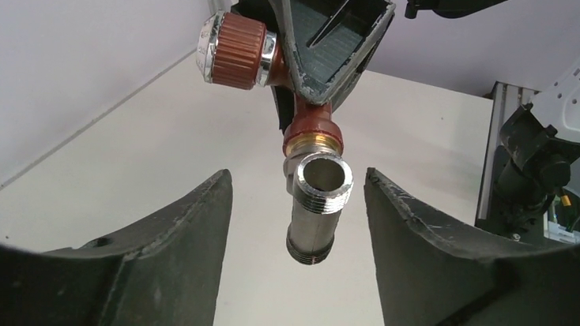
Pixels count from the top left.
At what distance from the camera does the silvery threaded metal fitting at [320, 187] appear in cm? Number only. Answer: 12.3
